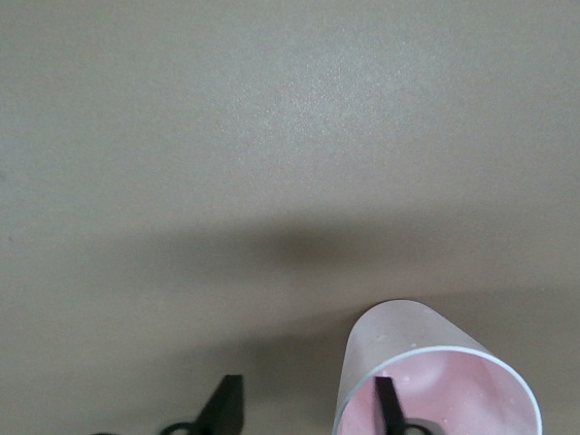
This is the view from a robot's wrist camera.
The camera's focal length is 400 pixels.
Which side of the fingers is the pink cup on, and how far over in inches? Round it. -> 3 right
Would the pink cup remain out ahead of the end effector after it moves 3 inches forward? Return a boolean. -> False
